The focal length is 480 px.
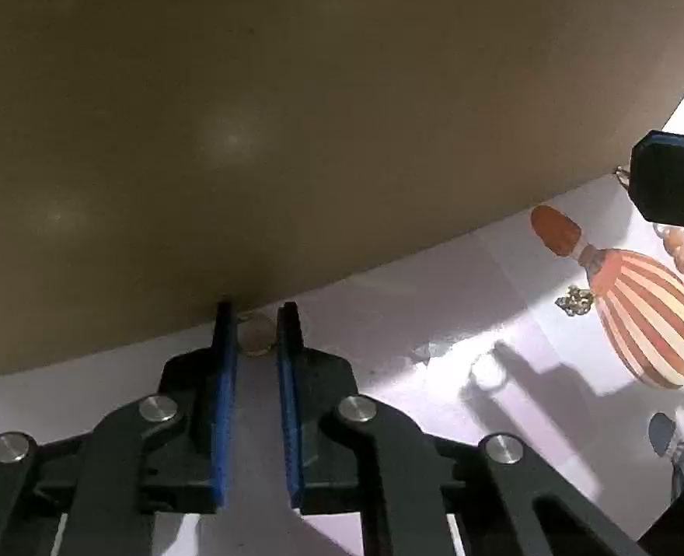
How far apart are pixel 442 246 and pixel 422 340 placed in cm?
3.5

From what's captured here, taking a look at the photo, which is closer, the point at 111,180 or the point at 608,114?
the point at 111,180

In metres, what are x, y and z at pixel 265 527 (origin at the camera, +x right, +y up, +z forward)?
(-0.016, -0.062, 0.105)

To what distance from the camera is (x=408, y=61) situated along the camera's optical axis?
0.072 m

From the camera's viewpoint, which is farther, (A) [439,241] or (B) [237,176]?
(A) [439,241]

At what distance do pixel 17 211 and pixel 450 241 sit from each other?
0.129 metres

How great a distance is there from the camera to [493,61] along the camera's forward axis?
0.268ft

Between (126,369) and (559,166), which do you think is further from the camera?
(559,166)

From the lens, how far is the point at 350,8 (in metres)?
0.058

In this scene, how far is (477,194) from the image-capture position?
134mm

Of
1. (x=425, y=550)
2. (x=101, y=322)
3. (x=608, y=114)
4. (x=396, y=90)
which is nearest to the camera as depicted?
(x=425, y=550)

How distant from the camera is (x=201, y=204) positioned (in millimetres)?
81

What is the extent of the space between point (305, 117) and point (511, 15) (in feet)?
0.138

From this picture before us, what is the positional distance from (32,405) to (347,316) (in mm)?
92

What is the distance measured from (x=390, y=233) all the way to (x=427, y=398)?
0.153ft

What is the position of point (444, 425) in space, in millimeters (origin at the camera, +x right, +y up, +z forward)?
(29, -41, 126)

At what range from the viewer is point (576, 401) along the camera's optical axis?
135mm

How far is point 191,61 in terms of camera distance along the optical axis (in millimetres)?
54

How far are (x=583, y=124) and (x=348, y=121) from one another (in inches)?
3.60

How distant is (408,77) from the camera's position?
0.076 meters

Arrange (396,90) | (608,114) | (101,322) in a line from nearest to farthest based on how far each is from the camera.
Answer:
(396,90) → (101,322) → (608,114)

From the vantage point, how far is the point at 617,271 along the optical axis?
0.164 m

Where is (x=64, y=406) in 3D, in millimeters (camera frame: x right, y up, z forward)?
(-71, -37, 109)
